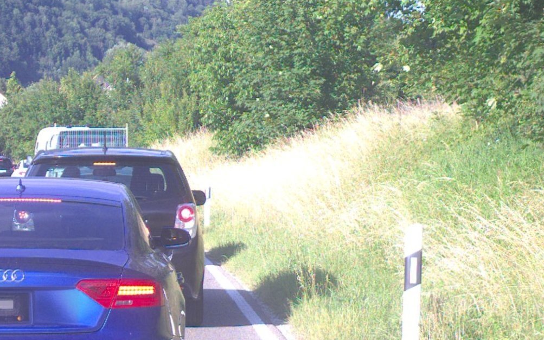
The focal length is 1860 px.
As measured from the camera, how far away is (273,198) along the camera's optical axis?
39.5m

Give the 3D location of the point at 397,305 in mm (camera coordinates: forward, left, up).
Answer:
(16799, -1135, -1212)

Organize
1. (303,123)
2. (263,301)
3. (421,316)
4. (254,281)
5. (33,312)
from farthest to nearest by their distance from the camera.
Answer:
(303,123)
(254,281)
(263,301)
(421,316)
(33,312)

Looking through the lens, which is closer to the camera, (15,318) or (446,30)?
(15,318)

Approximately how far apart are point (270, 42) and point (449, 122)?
19.2m

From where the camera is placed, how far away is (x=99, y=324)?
9.16m

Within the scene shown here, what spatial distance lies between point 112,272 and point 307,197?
29787 mm

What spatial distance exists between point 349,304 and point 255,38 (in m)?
52.0

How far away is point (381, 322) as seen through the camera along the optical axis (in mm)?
14962

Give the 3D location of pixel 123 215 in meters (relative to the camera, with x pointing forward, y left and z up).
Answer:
(9.30, 0.74, -0.23)

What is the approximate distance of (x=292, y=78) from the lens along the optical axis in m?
60.2

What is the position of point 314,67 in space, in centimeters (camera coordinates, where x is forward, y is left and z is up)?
(6067, -139, 333)

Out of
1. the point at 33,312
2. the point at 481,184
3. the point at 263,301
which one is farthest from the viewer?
the point at 481,184

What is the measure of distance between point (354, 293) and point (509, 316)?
494 cm

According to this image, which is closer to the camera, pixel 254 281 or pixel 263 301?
pixel 263 301

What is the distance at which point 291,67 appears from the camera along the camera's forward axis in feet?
199

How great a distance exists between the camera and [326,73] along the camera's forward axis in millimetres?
60495

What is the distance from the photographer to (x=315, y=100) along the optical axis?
6078cm

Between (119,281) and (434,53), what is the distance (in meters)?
23.2

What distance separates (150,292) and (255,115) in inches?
2411

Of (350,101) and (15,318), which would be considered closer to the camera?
(15,318)

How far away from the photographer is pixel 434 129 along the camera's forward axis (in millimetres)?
46221

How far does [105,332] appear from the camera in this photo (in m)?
9.13
